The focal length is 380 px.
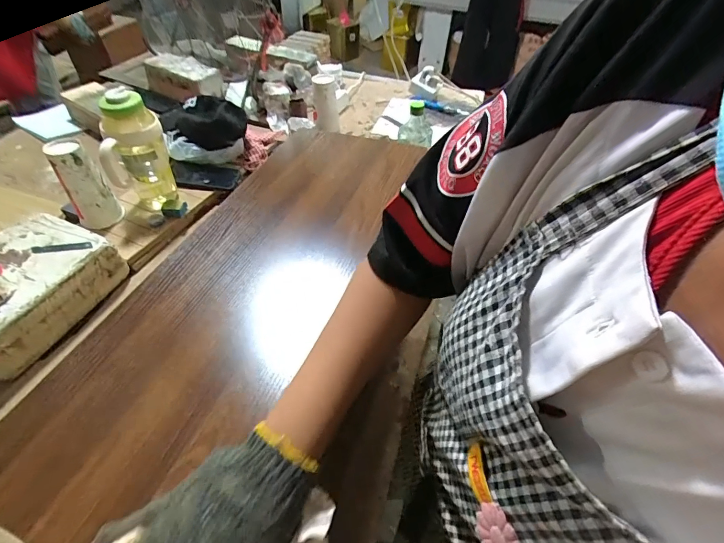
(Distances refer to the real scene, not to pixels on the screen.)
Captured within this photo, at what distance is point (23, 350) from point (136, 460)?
1.440 ft

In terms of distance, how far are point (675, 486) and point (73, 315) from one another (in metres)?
0.841

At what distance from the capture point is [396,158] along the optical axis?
70.9cm

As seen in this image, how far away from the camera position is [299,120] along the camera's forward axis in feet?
3.601

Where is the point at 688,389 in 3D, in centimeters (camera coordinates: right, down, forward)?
(12.7, 4.6, 14.8)

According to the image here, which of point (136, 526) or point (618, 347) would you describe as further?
point (136, 526)

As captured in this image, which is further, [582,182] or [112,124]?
[112,124]

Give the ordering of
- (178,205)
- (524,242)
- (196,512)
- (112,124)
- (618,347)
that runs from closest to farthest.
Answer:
(618,347) → (524,242) → (196,512) → (112,124) → (178,205)

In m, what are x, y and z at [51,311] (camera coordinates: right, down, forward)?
(-0.533, 0.069, 0.654)

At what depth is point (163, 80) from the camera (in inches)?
50.39

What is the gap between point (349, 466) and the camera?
0.503 m

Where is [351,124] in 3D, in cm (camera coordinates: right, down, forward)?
(-3.6, -49.4, 128.6)

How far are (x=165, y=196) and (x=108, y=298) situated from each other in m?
0.292

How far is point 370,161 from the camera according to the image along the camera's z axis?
69.0 cm

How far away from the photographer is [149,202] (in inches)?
35.58

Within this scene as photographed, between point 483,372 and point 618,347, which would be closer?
point 618,347

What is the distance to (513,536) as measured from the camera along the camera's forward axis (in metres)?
0.234

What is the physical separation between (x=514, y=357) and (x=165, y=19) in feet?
6.007

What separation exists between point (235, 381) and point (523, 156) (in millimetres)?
352

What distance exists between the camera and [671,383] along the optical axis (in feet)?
0.501

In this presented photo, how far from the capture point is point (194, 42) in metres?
1.559

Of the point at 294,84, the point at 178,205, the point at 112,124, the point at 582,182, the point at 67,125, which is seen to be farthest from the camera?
the point at 294,84

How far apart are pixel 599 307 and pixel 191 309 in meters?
0.439
